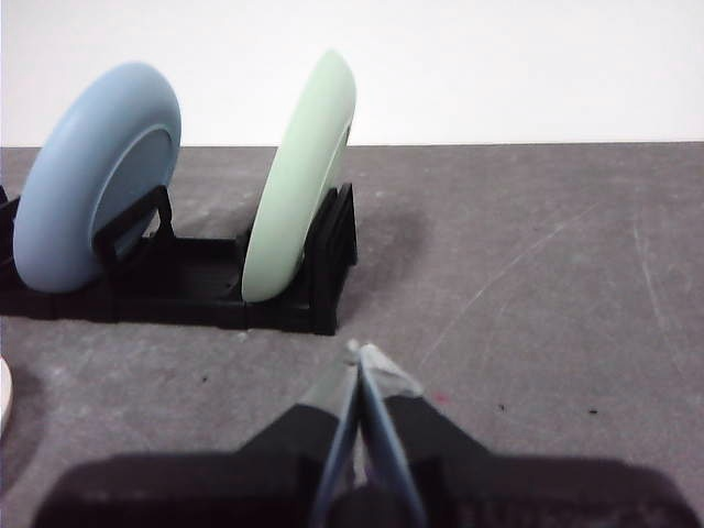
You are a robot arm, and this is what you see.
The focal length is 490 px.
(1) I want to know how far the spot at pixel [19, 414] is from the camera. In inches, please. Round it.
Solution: 13 inches
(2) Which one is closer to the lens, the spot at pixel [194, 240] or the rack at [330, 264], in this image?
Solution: The rack at [330, 264]
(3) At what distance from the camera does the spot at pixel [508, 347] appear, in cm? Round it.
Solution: 35 centimeters
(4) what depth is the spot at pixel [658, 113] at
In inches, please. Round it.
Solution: 27 inches
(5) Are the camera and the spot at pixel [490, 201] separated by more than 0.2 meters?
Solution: Yes
